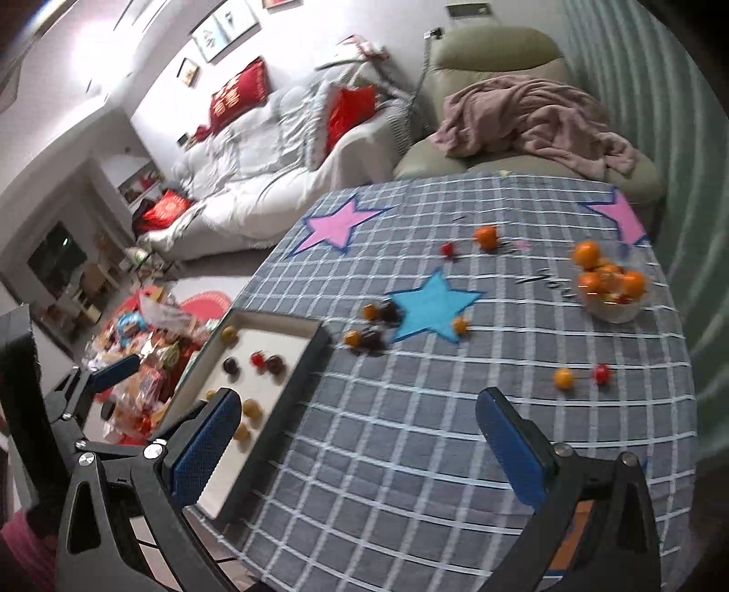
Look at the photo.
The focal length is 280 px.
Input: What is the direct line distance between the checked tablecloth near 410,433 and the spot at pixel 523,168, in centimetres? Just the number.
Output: 78.8
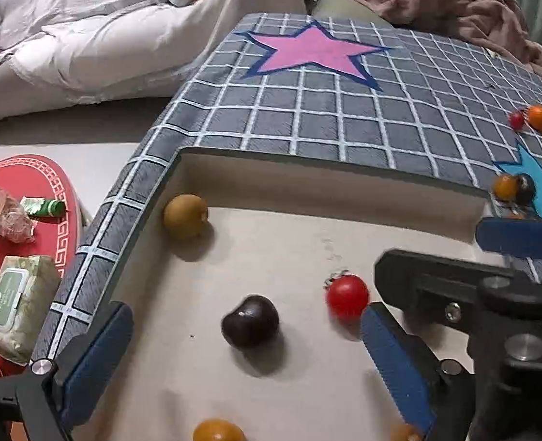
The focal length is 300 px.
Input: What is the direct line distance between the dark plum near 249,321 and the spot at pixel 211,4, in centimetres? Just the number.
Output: 91.7
